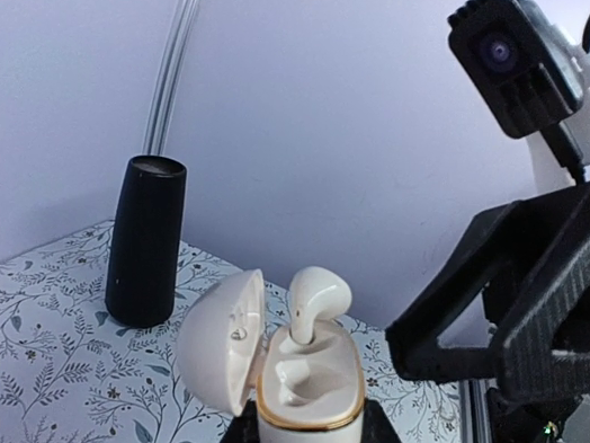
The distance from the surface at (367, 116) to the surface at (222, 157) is 280 mm.
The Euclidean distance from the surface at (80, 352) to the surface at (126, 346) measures 60 mm.
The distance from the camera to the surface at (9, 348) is 348 mm.
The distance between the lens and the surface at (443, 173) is 586 mm.
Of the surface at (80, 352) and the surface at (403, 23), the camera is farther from the surface at (403, 23).
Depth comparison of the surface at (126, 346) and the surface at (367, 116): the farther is the surface at (367, 116).
